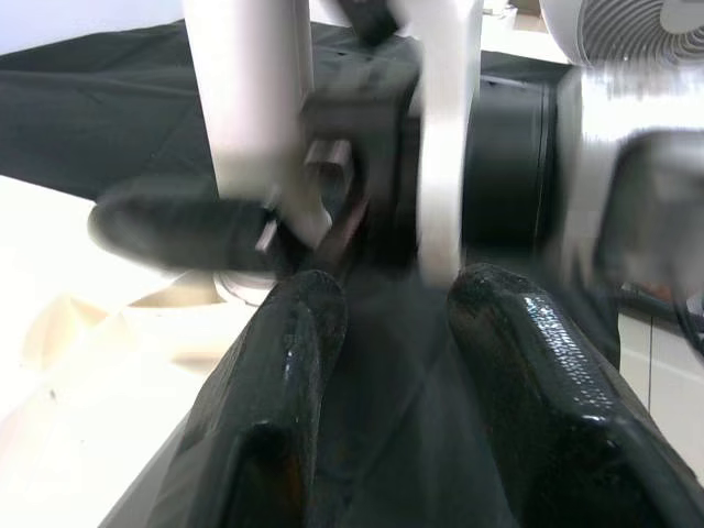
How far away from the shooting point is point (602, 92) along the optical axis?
9.4cm

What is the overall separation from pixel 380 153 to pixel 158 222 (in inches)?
2.34

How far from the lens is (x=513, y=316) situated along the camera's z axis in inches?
2.77

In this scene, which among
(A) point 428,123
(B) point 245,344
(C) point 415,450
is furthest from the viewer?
(C) point 415,450

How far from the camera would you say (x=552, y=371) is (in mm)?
60

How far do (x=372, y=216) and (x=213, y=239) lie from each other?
0.137ft

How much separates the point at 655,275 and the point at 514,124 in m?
0.046

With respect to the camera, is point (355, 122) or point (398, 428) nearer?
point (355, 122)

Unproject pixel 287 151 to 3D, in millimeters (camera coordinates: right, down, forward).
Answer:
(-19, -32, 125)

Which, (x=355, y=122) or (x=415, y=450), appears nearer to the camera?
(x=355, y=122)

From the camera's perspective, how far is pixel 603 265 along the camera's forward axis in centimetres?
10.4

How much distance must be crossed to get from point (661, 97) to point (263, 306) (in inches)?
3.51

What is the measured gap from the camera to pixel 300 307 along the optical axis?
2.85 inches

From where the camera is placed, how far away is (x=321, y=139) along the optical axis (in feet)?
0.386

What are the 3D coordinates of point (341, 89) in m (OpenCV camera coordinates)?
(-0.004, -0.044, 0.113)

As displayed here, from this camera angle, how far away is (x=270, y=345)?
66 millimetres

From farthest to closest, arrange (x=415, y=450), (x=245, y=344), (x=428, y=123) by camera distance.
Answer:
(x=415, y=450), (x=428, y=123), (x=245, y=344)

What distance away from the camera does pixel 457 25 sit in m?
0.087

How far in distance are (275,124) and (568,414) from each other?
100 millimetres

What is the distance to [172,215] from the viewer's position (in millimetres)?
114

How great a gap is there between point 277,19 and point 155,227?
0.205 feet

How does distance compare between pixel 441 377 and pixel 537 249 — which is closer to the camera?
pixel 537 249

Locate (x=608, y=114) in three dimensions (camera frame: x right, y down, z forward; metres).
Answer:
(0.052, -0.031, 0.092)
